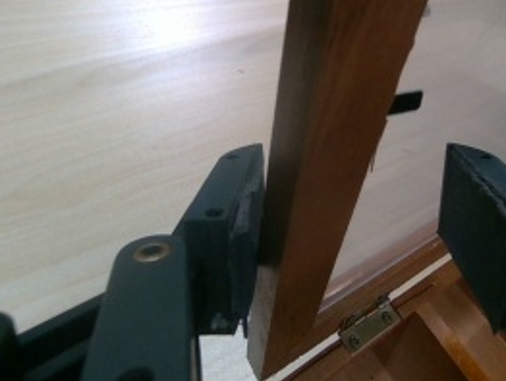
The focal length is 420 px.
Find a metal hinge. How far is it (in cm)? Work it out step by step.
Location: (365, 327)
Opposite edges: (342, 343), (392, 309)
Apparent size = sqrt((392 - 342)**2 + (343 - 309)**2) = 60 px
Real size ~ 2.2 cm
Distance = focal length * real size / apparent size = 420 * 2.2 / 60 = 15.4 cm
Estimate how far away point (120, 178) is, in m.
0.216
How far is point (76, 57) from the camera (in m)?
0.263
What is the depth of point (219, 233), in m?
0.069
